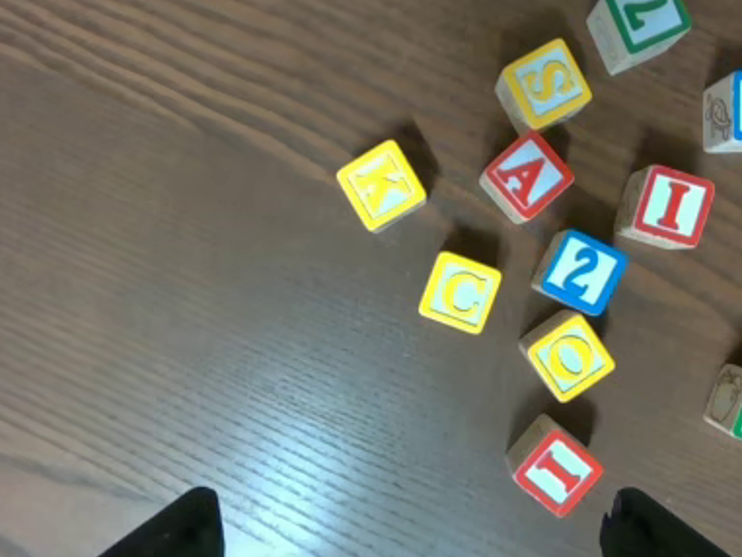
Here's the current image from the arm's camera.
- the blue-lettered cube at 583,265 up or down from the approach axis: down
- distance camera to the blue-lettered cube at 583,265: 27.6cm
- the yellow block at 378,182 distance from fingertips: 20.0cm
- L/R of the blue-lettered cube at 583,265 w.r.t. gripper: right
